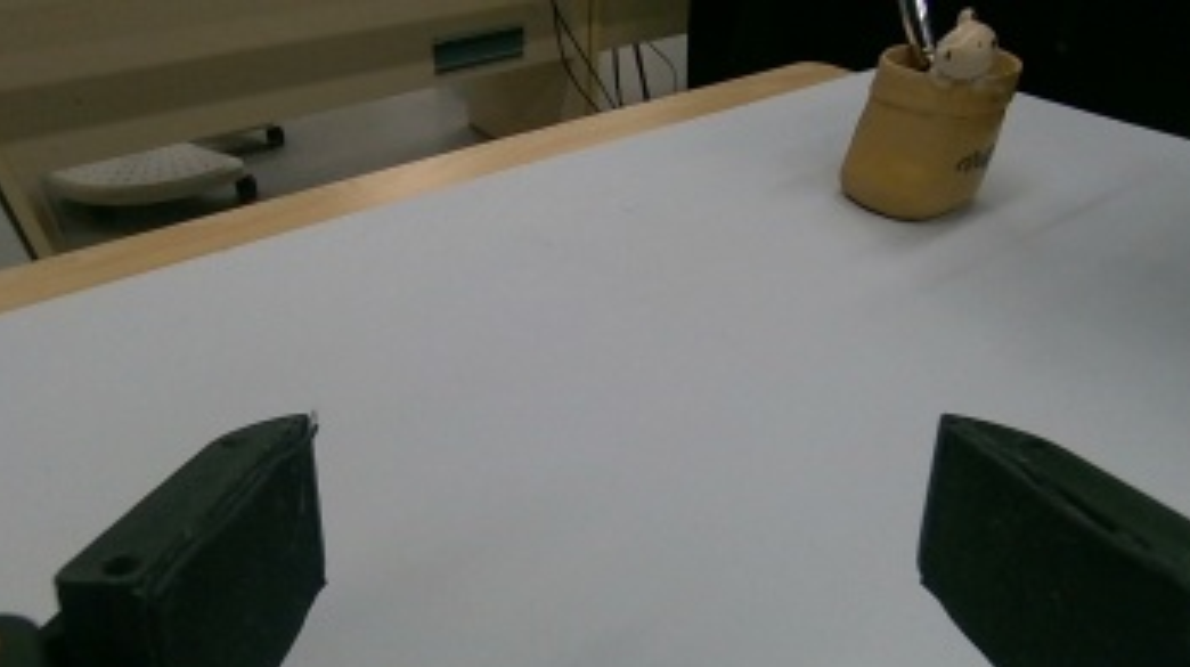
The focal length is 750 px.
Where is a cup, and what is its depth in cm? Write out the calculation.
Position in the image: (924, 145)
Edge pixels: (868, 104), (993, 151)
Size in the image = sqrt((993 - 868)^2 + (151 - 104)^2) = 134 px
Physical size: about 7.2 cm
Distance from the camera = focal length * physical size / size in the image = 750 * 7.2 / 134 = 40.3 cm
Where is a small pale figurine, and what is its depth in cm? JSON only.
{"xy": [962, 46], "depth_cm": 36.1}
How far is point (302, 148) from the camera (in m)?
2.074
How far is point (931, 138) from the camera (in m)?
0.396
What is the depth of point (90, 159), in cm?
126.7
